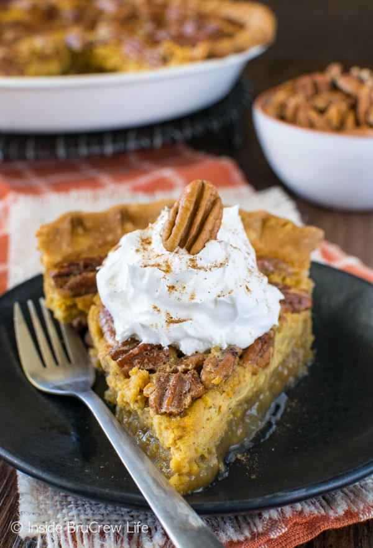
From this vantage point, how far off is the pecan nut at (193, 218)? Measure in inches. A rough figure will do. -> 14 in.
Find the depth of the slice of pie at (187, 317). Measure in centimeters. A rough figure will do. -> 34 cm.
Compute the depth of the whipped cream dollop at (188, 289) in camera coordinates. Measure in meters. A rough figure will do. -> 0.34 m.
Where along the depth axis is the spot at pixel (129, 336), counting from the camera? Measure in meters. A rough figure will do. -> 0.34 m.
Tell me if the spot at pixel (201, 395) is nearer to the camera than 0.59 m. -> Yes.
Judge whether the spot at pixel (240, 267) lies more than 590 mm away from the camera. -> No.
